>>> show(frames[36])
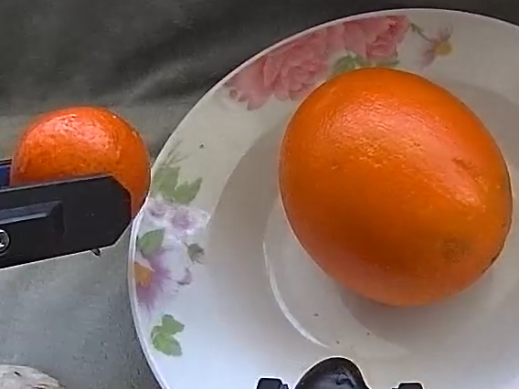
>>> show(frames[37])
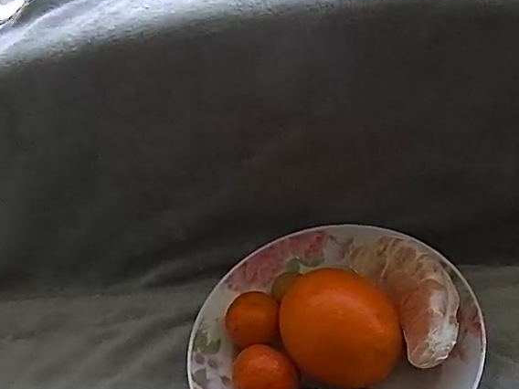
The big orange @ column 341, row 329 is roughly 75 mm across.
